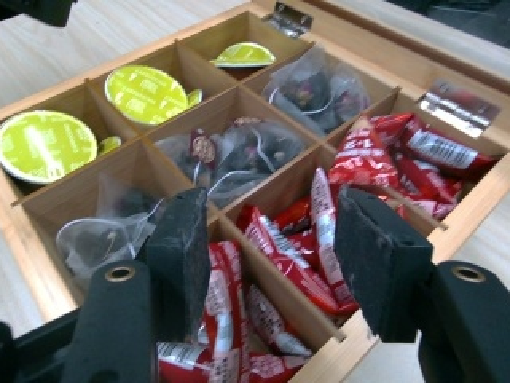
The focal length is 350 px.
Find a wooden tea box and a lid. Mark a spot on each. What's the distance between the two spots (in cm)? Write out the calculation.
Wooden tea box: pixel (397, 66), depth ≈ 21.5 cm
Lid: pixel (43, 146), depth ≈ 19.8 cm
Gap in the image plane ≈ 21.8 cm
Depth gap = 21.5 - 19.8 = 1.7 cm
Straight-line distance = sqrt(gap in the image plane^2 + depth gap^2) = sqrt(21.8^2 + 1.7^2) = 21.9 cm
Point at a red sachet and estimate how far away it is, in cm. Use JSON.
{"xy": [362, 166], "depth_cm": 15.0}
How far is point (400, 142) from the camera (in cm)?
20.0
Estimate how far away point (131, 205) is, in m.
0.194
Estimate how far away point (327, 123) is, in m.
0.219
